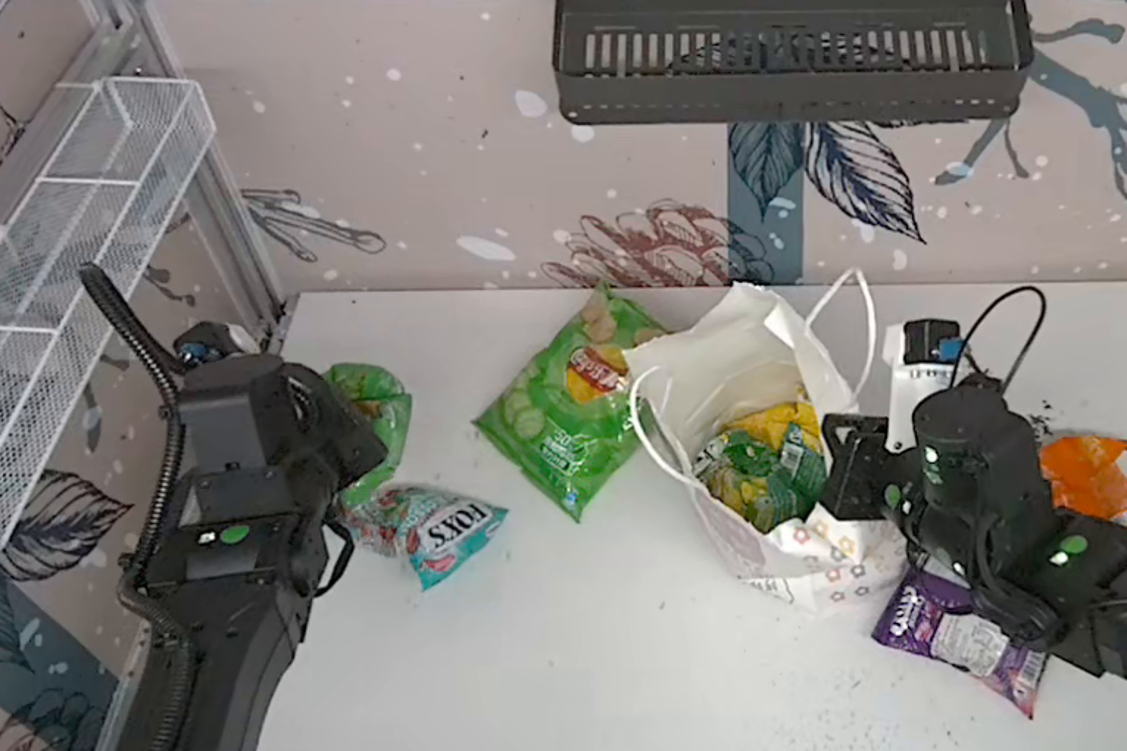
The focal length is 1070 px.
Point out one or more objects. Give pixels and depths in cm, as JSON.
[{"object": "black hanging wire basket", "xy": [631, 50], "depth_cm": 94.8}]
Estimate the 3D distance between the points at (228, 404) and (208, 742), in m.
0.207
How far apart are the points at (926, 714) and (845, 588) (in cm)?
12.7
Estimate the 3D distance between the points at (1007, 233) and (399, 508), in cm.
72.1
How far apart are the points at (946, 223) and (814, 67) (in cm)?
25.4
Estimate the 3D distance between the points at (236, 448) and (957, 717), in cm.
61.4
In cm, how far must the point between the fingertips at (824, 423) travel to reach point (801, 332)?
7.3
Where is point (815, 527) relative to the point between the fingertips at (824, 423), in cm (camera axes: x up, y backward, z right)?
-7.8, 2.4, -0.9
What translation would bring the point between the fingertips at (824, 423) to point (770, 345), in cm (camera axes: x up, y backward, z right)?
6.2, -4.3, -4.0
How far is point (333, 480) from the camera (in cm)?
72.2
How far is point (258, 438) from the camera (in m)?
0.618
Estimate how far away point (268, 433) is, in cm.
63.5
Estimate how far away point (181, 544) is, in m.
0.593
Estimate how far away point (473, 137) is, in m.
1.116
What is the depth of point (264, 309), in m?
1.248
